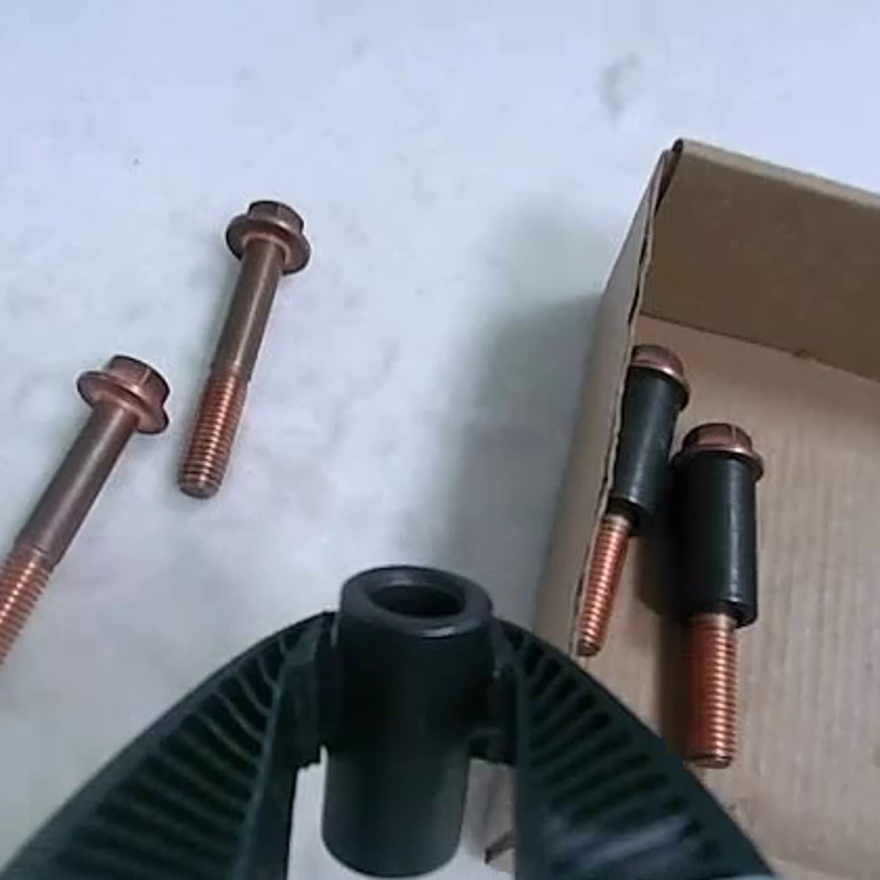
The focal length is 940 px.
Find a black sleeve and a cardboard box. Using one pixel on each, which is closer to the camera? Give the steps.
Black sleeve: pixel (407, 734), depth ≈ 11.9 cm
Cardboard box: pixel (851, 252), depth ≈ 21.7 cm
Depths: 11.9 < 21.7
Closer to the camera: black sleeve
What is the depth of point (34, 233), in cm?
23.9
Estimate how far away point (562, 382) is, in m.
0.243
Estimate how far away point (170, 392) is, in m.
0.214
